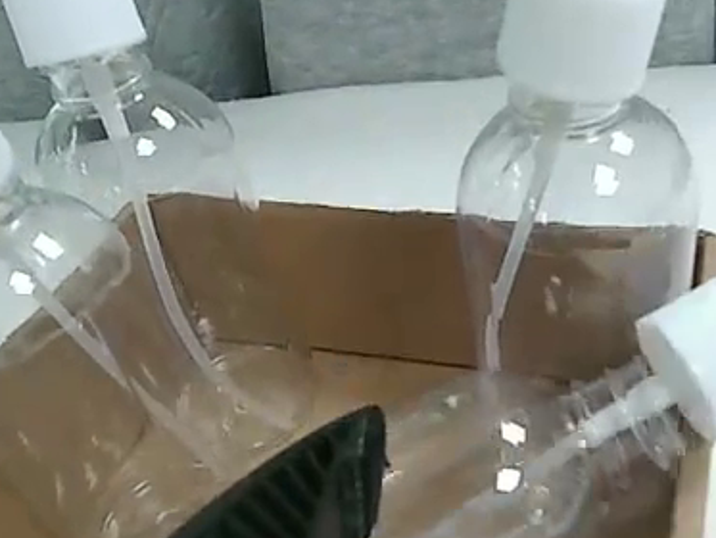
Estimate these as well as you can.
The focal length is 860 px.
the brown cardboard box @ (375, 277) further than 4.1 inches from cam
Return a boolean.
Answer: True
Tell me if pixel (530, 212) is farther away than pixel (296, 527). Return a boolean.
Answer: True
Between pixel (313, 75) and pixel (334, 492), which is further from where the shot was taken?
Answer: Of the pair pixel (334, 492) and pixel (313, 75), the one farther out is pixel (313, 75).
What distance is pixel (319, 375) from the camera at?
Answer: Judging by eye, pixel (319, 375) is 10.1 inches from the camera.
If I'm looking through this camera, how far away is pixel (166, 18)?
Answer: From where the picture was taken, pixel (166, 18) is about 14.6 inches away.
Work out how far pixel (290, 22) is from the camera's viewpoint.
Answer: Along the camera's viewing axis, pixel (290, 22) is 13.4 inches out.
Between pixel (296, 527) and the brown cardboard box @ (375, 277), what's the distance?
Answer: Straight-line distance, pixel (296, 527) to the brown cardboard box @ (375, 277): 5.4 inches.
